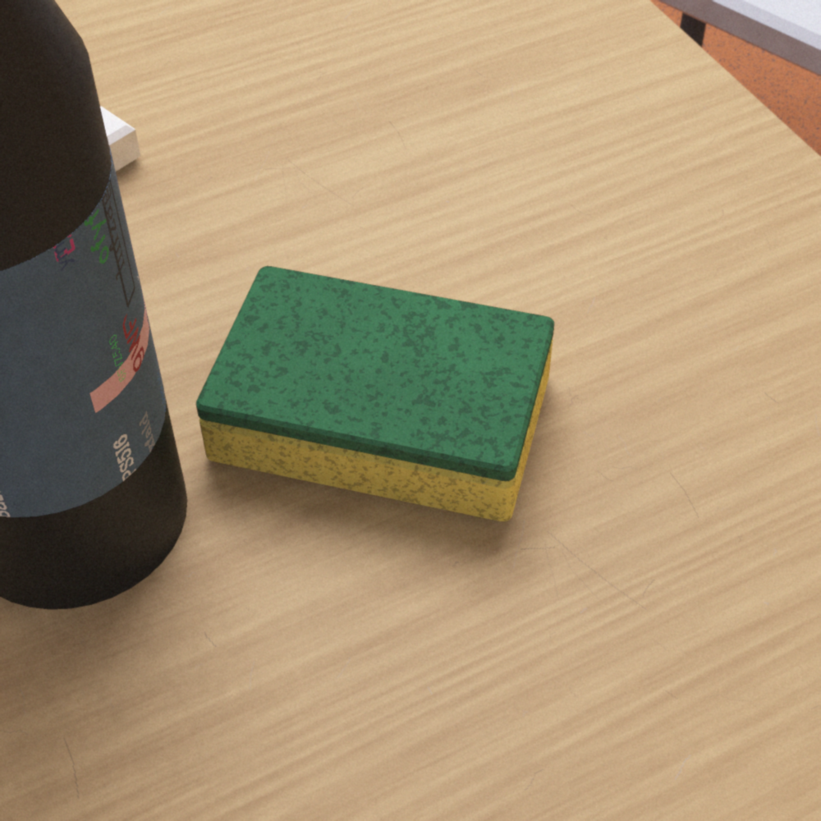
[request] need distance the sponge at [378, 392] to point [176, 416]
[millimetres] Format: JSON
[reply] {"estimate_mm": 64}
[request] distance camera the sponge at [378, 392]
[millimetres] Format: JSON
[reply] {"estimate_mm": 357}
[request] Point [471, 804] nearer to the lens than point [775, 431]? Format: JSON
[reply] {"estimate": true}
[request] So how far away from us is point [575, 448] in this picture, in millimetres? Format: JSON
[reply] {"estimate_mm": 375}
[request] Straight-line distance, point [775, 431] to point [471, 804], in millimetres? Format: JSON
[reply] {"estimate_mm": 139}
